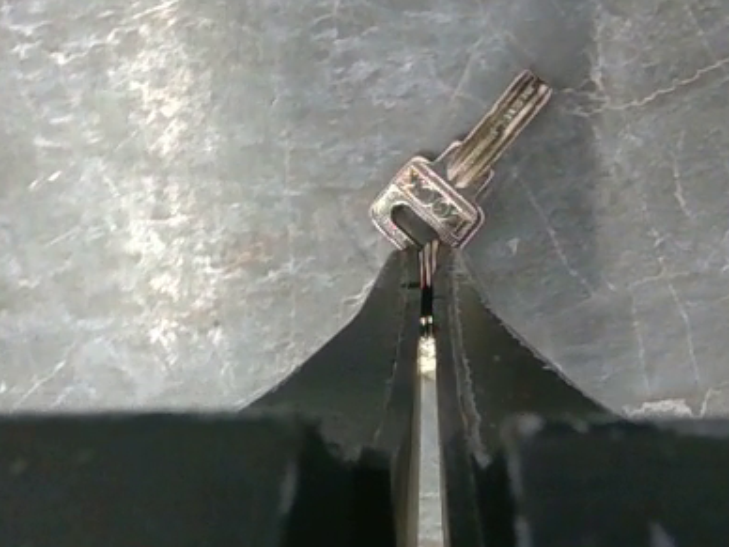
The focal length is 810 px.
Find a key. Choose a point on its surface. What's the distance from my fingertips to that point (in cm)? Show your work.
Where the fingertips would meet: at (431, 265), depth ≈ 14.9 cm
Key: at (427, 211), depth ≈ 15.4 cm
Forward = object depth - fingertip depth = 15.4 - 14.9 = 0.5 cm
Right of the fingertips ≈ -0.1 cm
Down from the fingertips ≈ -1.0 cm
Distance = √(forward² + right² + down²) = √(0.5² + (-0.1)² + (-1.0)²) = 1.1 cm
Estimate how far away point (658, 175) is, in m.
0.15
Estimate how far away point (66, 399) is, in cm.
16.8
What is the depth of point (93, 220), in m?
0.16
